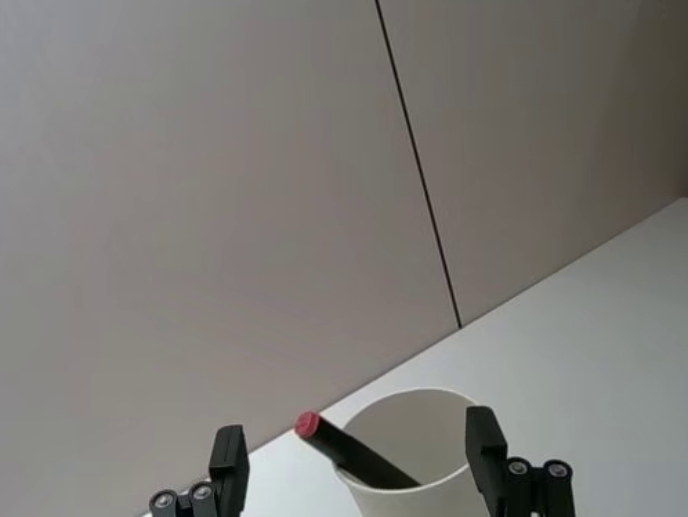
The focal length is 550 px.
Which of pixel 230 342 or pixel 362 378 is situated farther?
pixel 362 378

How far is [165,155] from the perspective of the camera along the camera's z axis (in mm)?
442

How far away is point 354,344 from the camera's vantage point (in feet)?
1.859

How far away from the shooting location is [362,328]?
22.40 inches

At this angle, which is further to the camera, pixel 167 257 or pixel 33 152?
pixel 167 257

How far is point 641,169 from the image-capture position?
2.445 ft

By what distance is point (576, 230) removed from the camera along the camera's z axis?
2.319ft

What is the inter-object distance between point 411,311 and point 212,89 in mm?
308

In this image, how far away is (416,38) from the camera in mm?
548

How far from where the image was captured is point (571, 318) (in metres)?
0.582

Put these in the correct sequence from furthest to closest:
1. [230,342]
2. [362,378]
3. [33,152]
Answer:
[362,378] → [230,342] → [33,152]

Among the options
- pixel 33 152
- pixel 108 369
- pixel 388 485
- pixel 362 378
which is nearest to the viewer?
pixel 388 485

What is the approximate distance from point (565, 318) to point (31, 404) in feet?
1.678

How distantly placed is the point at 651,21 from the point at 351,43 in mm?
442

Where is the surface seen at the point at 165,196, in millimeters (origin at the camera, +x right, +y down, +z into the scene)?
(-148, -51, 447)

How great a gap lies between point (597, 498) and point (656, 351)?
192 mm

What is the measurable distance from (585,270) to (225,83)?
1.575ft

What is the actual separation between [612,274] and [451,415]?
1.358 feet

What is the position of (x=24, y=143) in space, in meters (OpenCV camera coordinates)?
(-0.233, -0.084, 0.389)

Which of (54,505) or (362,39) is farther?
(362,39)

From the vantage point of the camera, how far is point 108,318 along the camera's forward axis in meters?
0.437

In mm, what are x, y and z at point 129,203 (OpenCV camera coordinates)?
(-173, -44, 433)

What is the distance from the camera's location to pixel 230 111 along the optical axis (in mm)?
466
